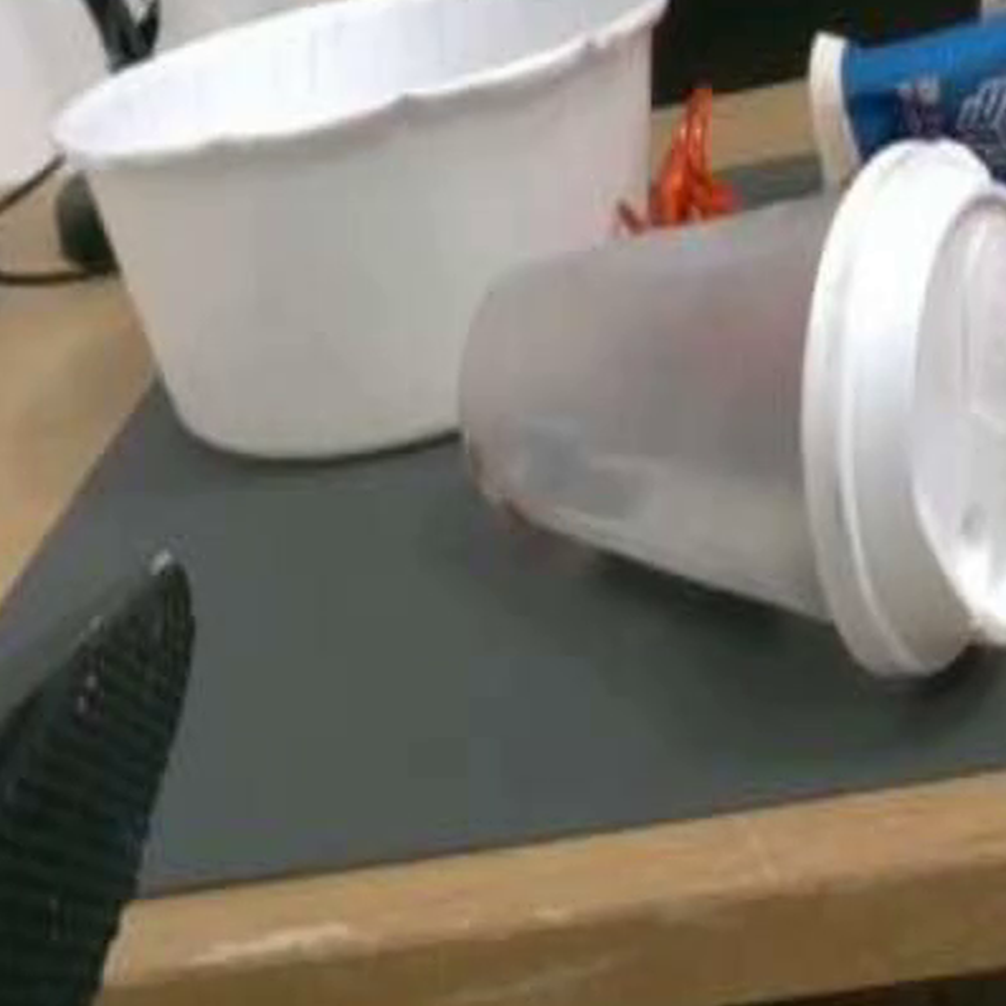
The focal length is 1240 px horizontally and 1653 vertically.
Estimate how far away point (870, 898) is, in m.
0.25
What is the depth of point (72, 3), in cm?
82.0
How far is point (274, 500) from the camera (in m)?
0.41
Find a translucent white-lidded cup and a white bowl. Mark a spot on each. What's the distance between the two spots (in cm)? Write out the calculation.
Translucent white-lidded cup: at (789, 404), depth ≈ 25.0 cm
White bowl: at (325, 176), depth ≈ 37.1 cm
Difference in the image plane ≈ 13.2 cm
Depth difference = 37.1 - 25.0 = 12.1 cm
Total distance = sqrt(difference in the image plane^2 + depth difference^2) = sqrt(13.2^2 + 12.1^2) = 17.9 cm
